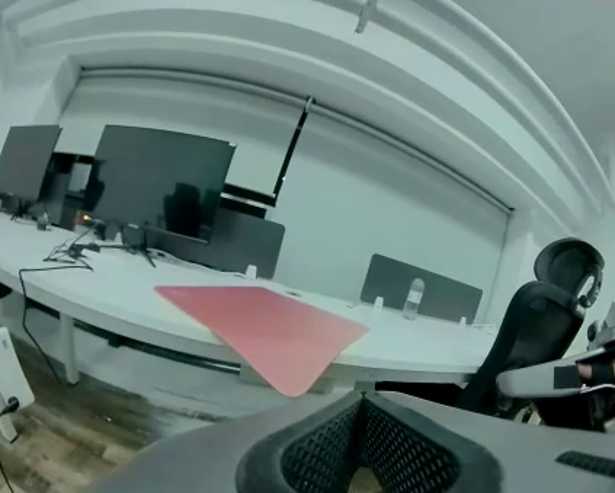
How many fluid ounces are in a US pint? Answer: 16 US fluid ounces.
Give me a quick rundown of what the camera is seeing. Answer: It's an office with a long white desk running along a wall with pale blinds. There are dark monitors on the left, a flat pink sheet hanging over the desk edge in the middle, and a clear bottle and a black office chair toward the right. Part of the gripper shows at the bottom.
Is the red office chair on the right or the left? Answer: On the right, but it's black, not red.
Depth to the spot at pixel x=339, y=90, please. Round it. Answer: 110 cm
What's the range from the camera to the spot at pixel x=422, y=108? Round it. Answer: 114 cm
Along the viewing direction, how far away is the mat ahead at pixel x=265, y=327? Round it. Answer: 43 cm
